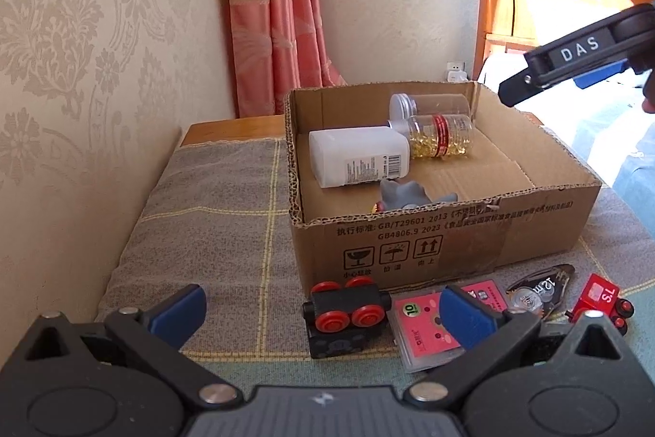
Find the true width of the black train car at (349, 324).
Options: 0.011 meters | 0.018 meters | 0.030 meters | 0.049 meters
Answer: 0.049 meters
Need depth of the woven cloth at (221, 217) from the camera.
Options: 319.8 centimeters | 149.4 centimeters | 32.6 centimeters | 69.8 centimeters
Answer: 32.6 centimeters
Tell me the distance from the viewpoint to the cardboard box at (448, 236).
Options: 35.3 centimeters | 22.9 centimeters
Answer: 22.9 centimeters
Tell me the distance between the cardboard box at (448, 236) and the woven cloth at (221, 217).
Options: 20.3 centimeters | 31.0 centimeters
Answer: 20.3 centimeters
